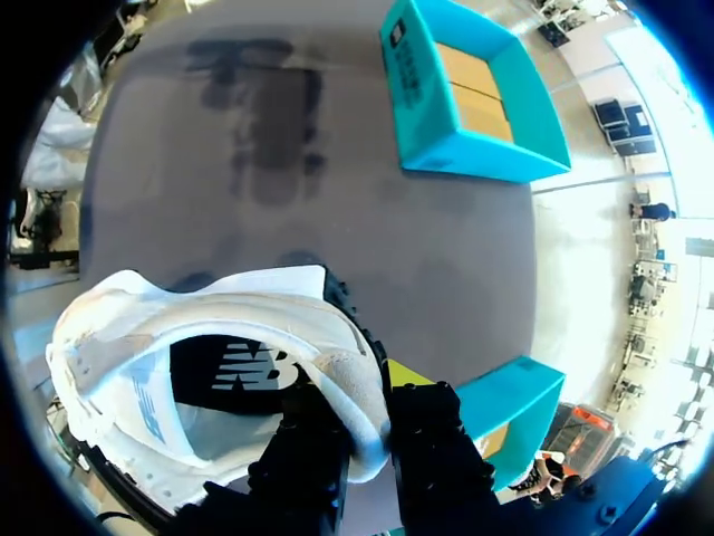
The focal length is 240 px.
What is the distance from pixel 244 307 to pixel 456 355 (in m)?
0.405

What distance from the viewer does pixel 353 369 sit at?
77 mm

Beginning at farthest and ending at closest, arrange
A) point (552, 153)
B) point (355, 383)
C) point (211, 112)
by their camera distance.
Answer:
point (552, 153)
point (211, 112)
point (355, 383)

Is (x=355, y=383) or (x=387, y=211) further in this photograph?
(x=387, y=211)

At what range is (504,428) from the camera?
489 millimetres

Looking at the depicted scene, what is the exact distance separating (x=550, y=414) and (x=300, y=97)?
80.7 centimetres

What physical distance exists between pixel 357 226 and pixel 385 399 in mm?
270

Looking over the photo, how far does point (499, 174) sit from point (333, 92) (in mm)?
320

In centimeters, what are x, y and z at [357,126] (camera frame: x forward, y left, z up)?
(30.7, 2.3, 22.5)

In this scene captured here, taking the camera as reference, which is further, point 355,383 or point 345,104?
point 345,104

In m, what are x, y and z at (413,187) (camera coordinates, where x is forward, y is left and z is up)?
(0.343, -0.063, 0.136)

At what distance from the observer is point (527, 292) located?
1.467ft

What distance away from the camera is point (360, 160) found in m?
0.315

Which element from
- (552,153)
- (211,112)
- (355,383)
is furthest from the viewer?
(552,153)

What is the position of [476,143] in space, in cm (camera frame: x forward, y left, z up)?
(22.3, -12.1, 15.2)

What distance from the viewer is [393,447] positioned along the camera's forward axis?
0.219ft

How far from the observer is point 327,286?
13.5 cm

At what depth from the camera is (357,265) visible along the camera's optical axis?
12.96 inches

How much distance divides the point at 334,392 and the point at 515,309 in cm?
49.2

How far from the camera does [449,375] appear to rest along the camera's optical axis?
40.1 centimetres

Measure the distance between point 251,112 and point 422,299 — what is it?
1.317 feet

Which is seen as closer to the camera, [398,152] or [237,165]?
[237,165]

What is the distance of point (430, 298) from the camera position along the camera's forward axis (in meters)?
0.369
